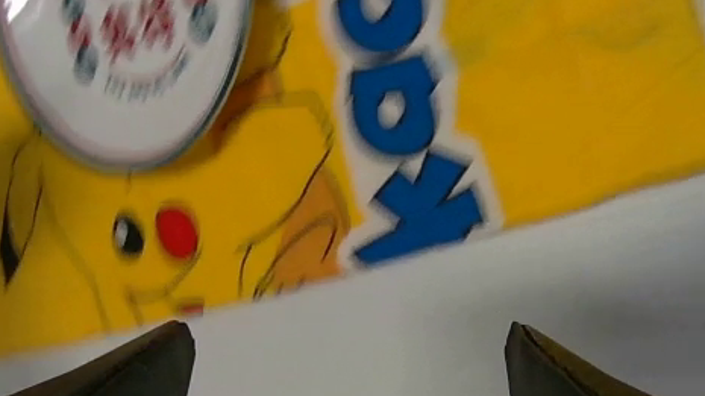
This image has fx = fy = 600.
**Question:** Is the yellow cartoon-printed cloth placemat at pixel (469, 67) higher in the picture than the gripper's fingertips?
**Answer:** yes

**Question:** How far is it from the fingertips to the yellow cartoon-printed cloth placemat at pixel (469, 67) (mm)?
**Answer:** 154 mm

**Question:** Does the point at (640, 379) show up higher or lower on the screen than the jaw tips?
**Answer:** lower

